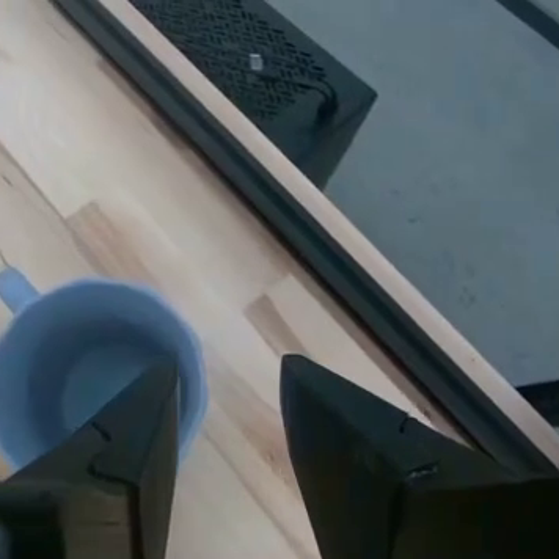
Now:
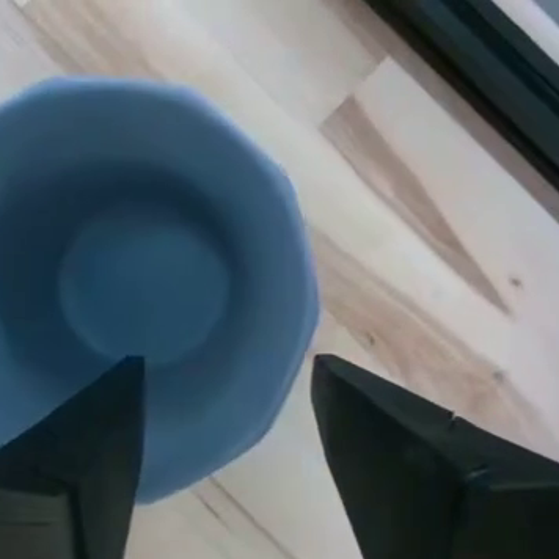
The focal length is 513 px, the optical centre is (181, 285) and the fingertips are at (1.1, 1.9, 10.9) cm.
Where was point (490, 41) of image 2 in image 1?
[348, 274]
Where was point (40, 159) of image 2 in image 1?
[76, 314]
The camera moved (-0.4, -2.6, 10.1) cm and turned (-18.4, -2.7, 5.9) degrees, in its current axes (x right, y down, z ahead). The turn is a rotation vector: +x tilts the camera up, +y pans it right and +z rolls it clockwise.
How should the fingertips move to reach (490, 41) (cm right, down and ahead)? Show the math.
Same point in image 1: (348, 274)
Lens distortion: small
Corrected for the turn = (348, 274) rotated by (18.4, 2.7, -5.9) degrees = (377, 80)
Parallax in x = 377 - 490 = -113 px
Pixels from centre = 377 - 181 = 196 px
Depth = (focal length * move right - pixels from centre * move ahead) / parallax = (513 * (-0.4) - 196 * 10.1) / (-113) = (-205.2 - 1979.6) / (-113) = -2184.8 / (-113) = 19.3 cm
Right of the camera ≈ 11.8 cm
Down from the camera ≈ -9.3 cm
Offset = (right, down, depth) - fingertips = (11.8, -9.3, 19.3) - (1.1, 1.9, 10.9) = (10.7, -11.2, 8.4) cm
Would closing now pinch that exact spot? no
